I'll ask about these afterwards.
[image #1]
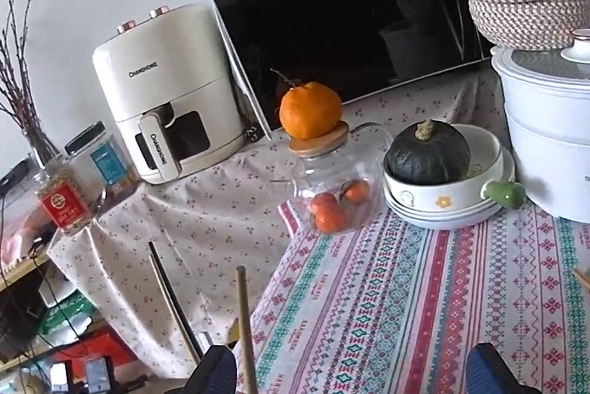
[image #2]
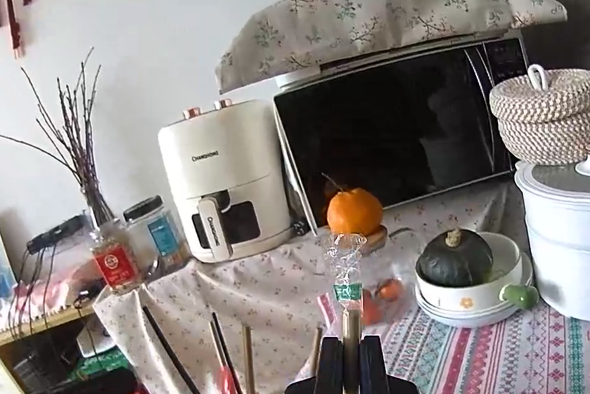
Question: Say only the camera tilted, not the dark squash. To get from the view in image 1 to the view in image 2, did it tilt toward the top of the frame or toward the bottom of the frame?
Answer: toward the top of the frame

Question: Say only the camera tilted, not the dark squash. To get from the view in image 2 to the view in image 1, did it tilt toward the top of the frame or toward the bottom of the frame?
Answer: toward the bottom of the frame

